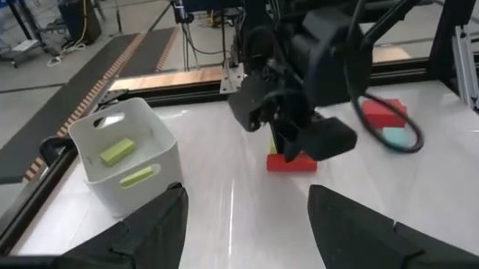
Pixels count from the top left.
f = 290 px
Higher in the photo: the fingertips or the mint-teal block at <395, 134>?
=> the mint-teal block at <395, 134>
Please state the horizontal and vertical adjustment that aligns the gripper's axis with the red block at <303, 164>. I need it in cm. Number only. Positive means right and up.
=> [10.9, -12.0]
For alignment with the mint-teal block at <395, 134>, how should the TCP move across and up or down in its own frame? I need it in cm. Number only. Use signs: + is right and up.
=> [25.9, -8.2]
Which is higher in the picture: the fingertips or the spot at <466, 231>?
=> the fingertips
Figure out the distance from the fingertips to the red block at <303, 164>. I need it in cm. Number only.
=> 34.4
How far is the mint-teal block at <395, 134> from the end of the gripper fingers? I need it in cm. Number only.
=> 43.2
